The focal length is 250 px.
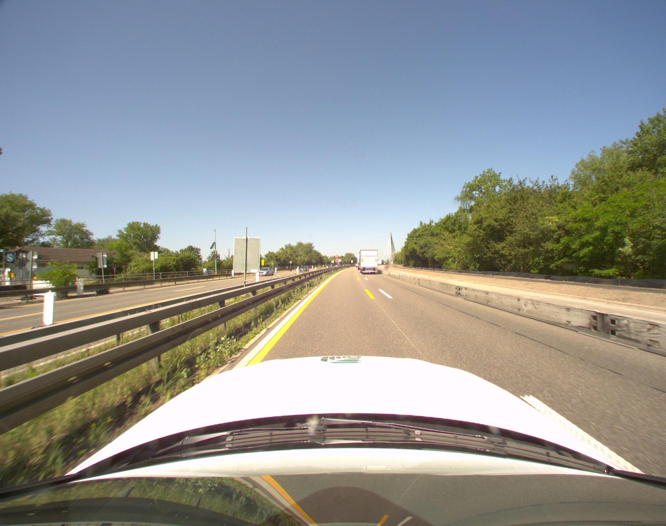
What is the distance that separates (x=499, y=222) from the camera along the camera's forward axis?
24.0 metres

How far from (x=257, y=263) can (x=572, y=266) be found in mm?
22811

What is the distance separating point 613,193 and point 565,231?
3.32 m

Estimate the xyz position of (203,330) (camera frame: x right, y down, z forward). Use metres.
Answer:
(-1.99, 1.00, 3.69)

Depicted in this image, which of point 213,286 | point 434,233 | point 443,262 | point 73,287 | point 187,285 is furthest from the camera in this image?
point 434,233

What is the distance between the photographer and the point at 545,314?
20.1ft

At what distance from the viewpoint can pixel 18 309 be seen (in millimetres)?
11904

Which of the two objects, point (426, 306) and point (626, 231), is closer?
point (426, 306)

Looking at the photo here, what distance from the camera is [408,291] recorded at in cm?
1301

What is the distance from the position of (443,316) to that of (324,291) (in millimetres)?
7594

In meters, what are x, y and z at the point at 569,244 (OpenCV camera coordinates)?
(15.17, -1.11, 16.30)

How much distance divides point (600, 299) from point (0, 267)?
113ft

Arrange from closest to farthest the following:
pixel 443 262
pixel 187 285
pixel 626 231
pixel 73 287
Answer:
pixel 626 231, pixel 73 287, pixel 187 285, pixel 443 262

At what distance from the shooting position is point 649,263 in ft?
45.3

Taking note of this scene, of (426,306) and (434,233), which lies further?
(434,233)

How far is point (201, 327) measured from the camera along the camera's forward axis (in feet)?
13.7

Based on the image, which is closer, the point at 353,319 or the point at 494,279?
the point at 353,319

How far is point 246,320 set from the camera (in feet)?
21.8

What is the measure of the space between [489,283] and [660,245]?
25.3 ft

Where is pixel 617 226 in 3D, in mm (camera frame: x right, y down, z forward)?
(15353, -1912, 13694)

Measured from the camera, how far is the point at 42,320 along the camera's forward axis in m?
9.55

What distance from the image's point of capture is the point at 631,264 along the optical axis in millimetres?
17220

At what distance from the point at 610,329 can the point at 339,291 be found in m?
10.0
